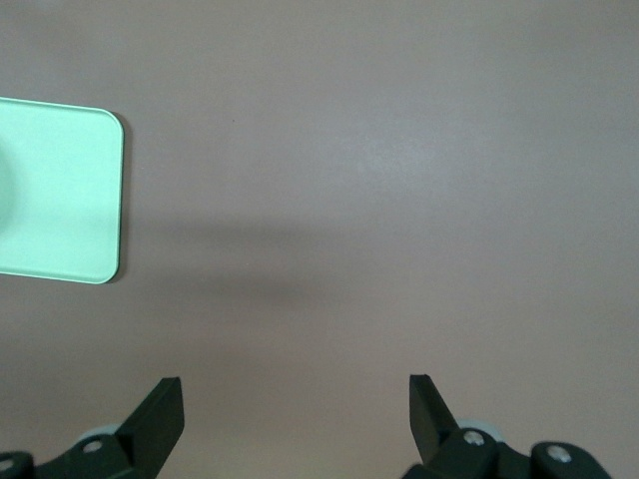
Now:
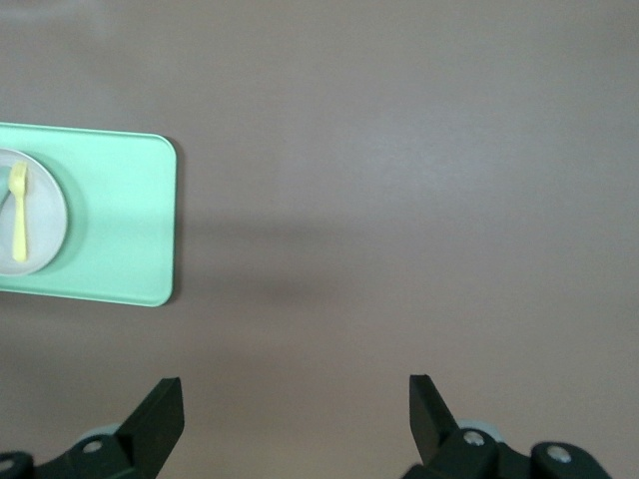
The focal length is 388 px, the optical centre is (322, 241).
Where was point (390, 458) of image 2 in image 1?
[333, 437]
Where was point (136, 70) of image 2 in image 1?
[81, 43]
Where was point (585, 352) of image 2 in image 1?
[517, 334]
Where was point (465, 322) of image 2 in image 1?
[406, 305]
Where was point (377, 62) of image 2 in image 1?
[325, 47]
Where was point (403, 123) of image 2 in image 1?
[349, 108]
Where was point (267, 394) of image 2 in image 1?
[211, 374]
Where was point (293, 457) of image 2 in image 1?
[237, 437]
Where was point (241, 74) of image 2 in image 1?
[190, 53]
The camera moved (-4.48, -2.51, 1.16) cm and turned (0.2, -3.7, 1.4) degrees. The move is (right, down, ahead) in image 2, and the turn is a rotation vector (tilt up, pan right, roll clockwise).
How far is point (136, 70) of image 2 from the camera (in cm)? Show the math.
In image 1: (81, 43)
Lens distortion: small
With the camera's turn undone = (81, 43) rotated by (-0.2, 3.7, -1.4) degrees = (110, 57)
Shift in x = 110 - 136 = -26 px
Pixels from centre = 110 - 322 = -212 px
Depth = (focal length * move right - pixels from centre * move ahead) / shift = (388 * (-4.48) - (-212) * 1.16) / (-26) = (-1738.24 - (-245.92)) / (-26) = -1492.32 / (-26) = 57.4 cm
